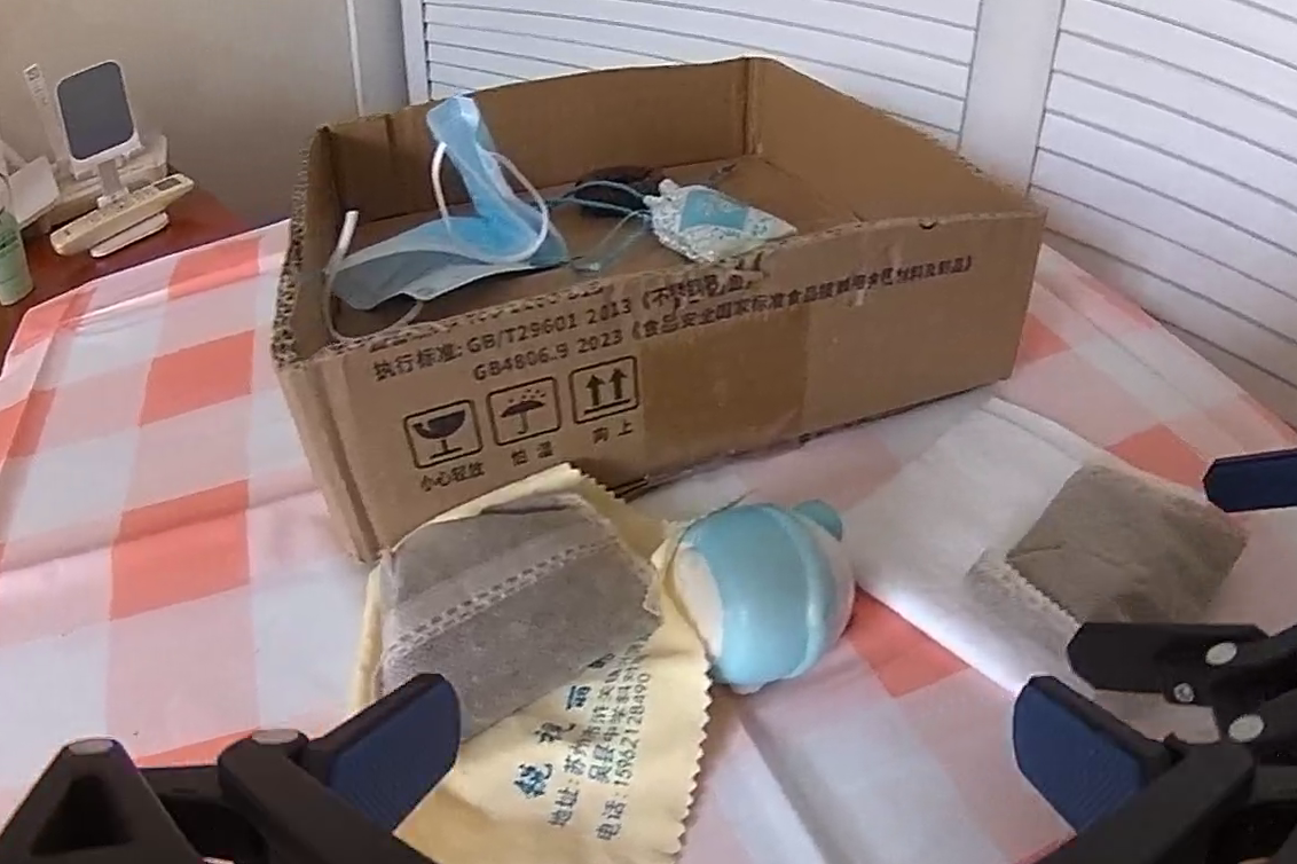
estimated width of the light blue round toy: 4 cm
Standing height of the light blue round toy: 4 cm
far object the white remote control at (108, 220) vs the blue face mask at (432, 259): The white remote control
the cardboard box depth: 27 cm
